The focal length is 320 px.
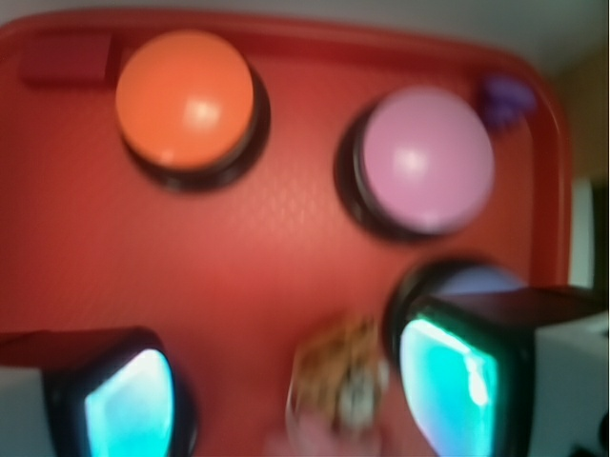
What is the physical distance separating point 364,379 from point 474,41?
20.8cm

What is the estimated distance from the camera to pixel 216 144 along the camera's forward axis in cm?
15.0

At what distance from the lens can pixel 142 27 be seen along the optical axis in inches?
6.76

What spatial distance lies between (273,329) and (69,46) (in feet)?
0.67

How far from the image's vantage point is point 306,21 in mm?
175

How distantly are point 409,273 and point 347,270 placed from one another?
0.04 meters

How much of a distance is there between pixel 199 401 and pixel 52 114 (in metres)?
0.19

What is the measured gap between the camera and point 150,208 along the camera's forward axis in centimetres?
17.6

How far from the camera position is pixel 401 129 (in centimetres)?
15.2

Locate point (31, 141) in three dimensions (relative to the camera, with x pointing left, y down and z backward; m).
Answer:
(0.154, -0.055, -0.175)

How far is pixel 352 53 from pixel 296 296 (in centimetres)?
14.3

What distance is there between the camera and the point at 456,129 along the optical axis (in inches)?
6.04

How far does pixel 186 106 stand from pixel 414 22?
0.15 metres

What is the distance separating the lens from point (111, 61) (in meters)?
0.17

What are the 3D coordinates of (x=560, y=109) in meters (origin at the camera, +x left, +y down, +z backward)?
(-0.172, -0.078, -0.181)

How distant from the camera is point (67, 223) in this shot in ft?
0.57

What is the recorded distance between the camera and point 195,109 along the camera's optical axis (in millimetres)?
149

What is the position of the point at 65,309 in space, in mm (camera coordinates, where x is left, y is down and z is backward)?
(127, 44, -170)
